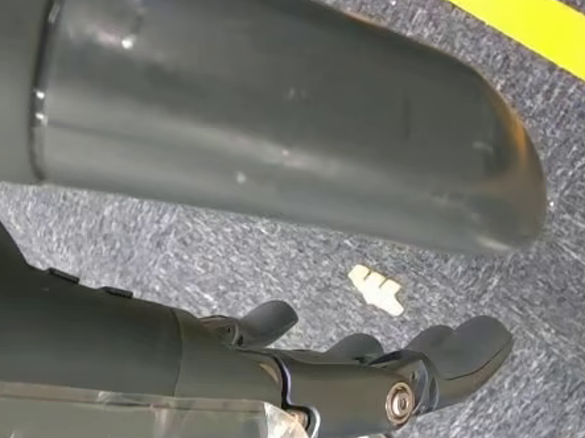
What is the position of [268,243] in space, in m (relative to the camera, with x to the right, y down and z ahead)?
(-0.033, 0.036, 0.855)

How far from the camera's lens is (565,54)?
23.13 inches

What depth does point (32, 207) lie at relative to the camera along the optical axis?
1155mm

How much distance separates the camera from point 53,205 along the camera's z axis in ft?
3.667

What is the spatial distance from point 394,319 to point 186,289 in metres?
0.370

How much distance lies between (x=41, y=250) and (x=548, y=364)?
94.5cm

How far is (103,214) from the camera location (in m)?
1.043

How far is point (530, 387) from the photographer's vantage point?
0.675m

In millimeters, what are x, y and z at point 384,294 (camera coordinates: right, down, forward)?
(126, 102, 762)

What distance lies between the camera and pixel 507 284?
669 mm

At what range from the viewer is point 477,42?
640 mm

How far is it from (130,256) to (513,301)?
652mm

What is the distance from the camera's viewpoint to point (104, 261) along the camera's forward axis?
1.064m

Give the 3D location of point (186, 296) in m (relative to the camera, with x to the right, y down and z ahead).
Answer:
(-0.171, 0.127, 0.969)

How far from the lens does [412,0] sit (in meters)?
0.674
